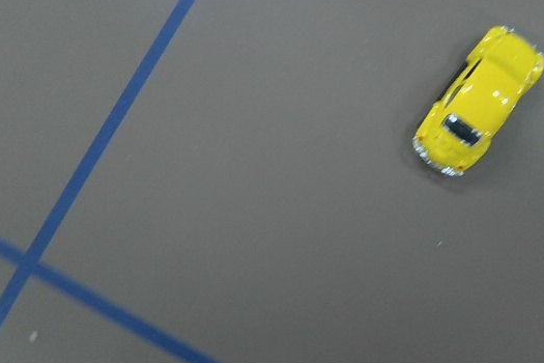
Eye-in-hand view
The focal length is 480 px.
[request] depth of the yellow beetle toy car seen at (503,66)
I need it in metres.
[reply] 0.310 metres, roughly.
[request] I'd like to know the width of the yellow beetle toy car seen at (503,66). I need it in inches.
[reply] My estimate is 1.7 inches.
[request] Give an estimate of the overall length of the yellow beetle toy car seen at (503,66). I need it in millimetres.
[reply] Looks like 103 millimetres.
